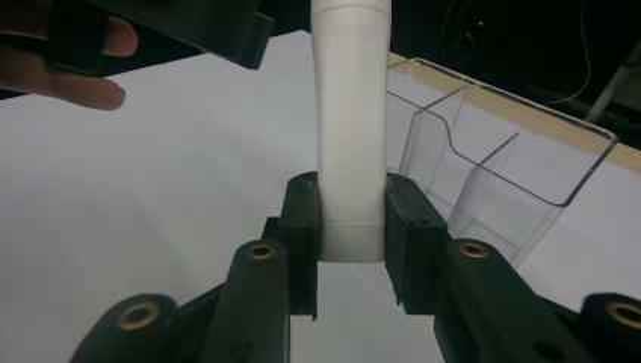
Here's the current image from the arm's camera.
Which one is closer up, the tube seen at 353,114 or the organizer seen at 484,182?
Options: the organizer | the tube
the tube
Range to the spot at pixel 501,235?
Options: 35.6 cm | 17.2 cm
17.2 cm
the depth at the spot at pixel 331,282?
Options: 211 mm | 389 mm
211 mm
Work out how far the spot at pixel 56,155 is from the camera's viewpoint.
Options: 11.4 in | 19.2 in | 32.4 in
11.4 in
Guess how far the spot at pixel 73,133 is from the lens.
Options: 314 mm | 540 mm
314 mm
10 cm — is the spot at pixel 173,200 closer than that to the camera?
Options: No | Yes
No
